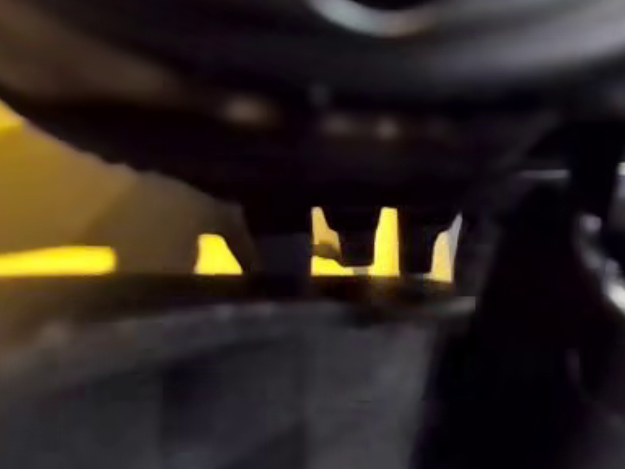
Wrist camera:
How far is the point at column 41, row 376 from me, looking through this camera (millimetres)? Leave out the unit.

71

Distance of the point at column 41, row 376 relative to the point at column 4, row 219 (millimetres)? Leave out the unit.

34

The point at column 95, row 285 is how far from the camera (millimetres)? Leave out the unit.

83

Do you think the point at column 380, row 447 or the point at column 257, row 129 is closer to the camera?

point at column 257, row 129

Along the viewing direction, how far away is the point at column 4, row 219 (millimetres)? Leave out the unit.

92

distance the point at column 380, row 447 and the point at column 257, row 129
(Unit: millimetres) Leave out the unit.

63

